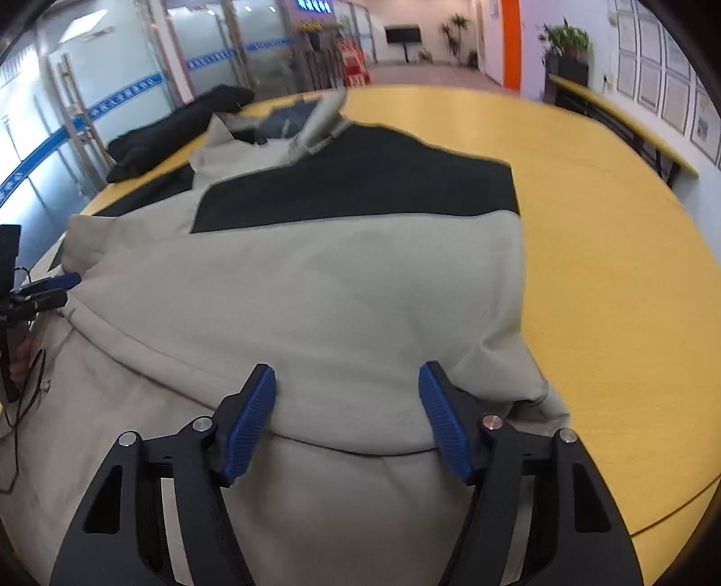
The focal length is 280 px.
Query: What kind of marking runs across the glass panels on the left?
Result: A blue band with white markings runs across the glass.
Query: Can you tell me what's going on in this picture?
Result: A grey and black piece of clothing lies on a yellow table in an indoor space, with black gripper fingers with blue tips reaching toward it and glass panels, plants and framed sheets in the background.
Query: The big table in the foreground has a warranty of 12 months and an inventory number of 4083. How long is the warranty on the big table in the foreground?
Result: The warranty on the table is 12 months.
Query: What's the range from the camera to the point at [261, 214]?
Result: 19.5 centimetres
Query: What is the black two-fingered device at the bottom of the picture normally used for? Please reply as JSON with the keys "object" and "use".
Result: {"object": "gripper", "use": "grasping and moving things"}
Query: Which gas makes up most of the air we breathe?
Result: Nitrogen
Query: Relative to the camera, is the grey-and-black jacket located at [338, 280] nearer than the point at [197, 151]? Write 1 for yes and 0 for no.
Result: 1
